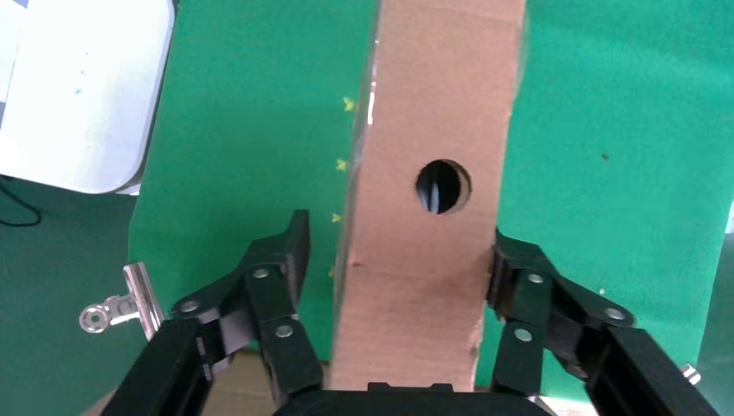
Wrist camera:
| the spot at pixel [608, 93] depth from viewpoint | 35.2 centimetres. |
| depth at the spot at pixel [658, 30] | 35.1 centimetres. |
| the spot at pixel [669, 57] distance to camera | 35.1 centimetres. |
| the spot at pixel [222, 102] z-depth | 34.3 centimetres. |
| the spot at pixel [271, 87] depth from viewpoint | 34.2 centimetres. |
